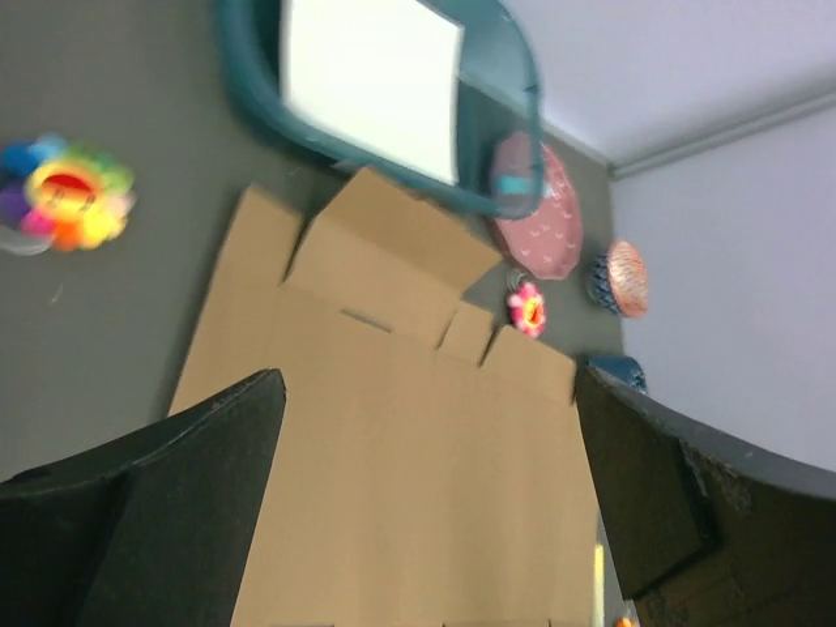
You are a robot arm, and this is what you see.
camera-relative depth of the flower toy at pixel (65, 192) versus the cardboard at pixel (431, 497): farther or closer?
Answer: closer
I need the flower toy lined up with the gripper without moving the gripper. Should I move it left or right, as it appears in the image?
Answer: right
Which horizontal direction in the frame leads the cardboard at pixel (431, 497) to the flower toy?
Answer: left
If the flower toy were slid to the cardboard at pixel (431, 497), which way would it move in the image, down or up?
Answer: down
